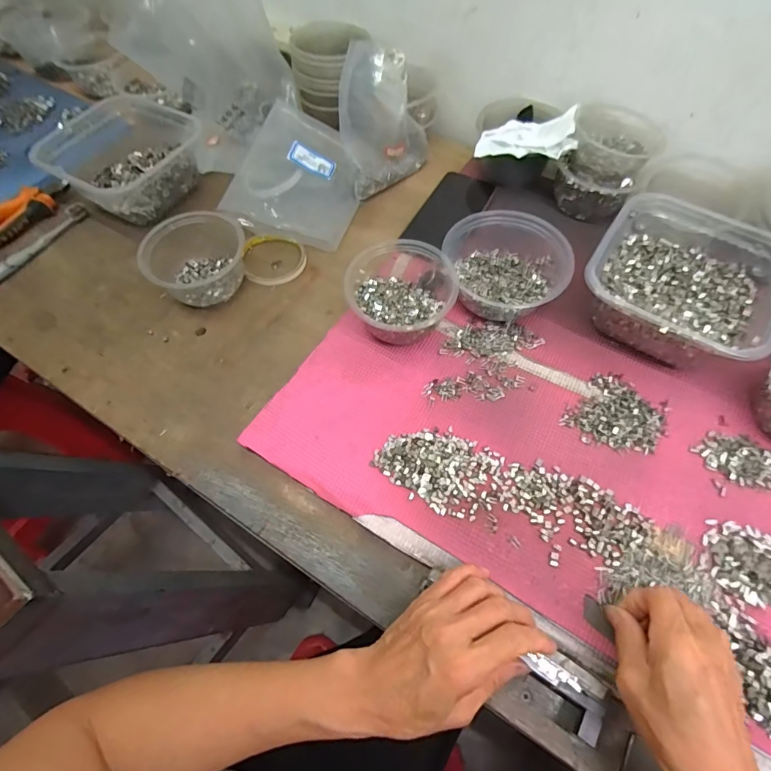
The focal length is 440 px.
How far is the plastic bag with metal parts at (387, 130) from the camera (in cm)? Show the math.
Endpoints: (357, 40), (396, 183)
Actual span ≈ 19.4 cm
Span in pixels = √((396 − 357)² + (183 − 40)²) = 148 px
Depth = focal length × actual span ÷ span in pixels = 440 × 19.4 ÷ 148 = 57.7 cm
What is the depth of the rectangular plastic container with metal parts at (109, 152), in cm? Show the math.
Endpoints: (77, 115), (192, 189)
Actual span ≈ 18.7 cm
Span in pixels = √((192 − 77)² + (189 − 115)²) = 137 px
Depth = focal length × actual span ÷ span in pixels = 440 × 18.7 ÷ 137 = 60.1 cm
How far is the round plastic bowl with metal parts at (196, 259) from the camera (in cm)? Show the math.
Endpoints: (136, 260), (243, 260)
Actual span ≈ 12.7 cm
Span in pixels = 243 − 136 = 107 px
Depth = focal length × actual span ÷ span in pixels = 440 × 12.7 ÷ 107 = 52.2 cm
